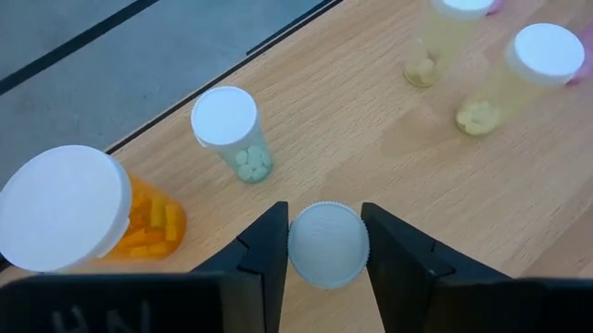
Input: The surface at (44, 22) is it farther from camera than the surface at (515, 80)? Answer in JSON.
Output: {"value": true}
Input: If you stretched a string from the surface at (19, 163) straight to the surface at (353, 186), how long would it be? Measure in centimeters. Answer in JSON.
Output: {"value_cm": 153}
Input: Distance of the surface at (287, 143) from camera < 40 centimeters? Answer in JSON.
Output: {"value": true}
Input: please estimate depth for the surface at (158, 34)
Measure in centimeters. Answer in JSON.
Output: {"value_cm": 136}
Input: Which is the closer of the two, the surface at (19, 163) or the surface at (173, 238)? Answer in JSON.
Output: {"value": "surface at (173, 238)"}
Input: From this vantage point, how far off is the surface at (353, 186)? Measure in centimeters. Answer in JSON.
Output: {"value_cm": 17}
